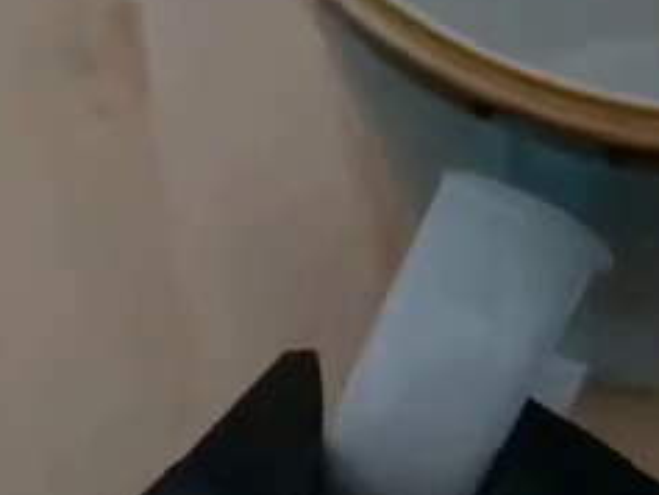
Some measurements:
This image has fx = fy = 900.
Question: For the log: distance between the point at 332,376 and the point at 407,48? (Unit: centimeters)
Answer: 11.1

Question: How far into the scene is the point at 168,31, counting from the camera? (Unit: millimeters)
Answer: 215

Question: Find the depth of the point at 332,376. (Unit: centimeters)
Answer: 17.8

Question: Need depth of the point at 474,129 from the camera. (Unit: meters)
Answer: 0.077

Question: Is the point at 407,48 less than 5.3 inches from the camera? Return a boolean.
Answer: true

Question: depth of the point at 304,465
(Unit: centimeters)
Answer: 7.6

